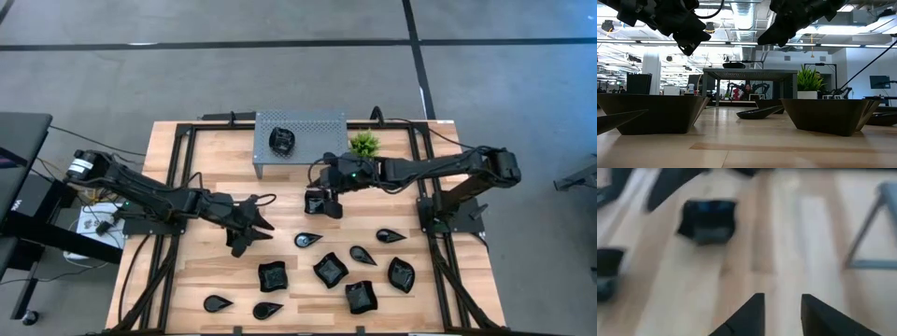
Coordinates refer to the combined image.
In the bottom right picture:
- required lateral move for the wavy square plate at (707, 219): Left
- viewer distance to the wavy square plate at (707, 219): 38 cm
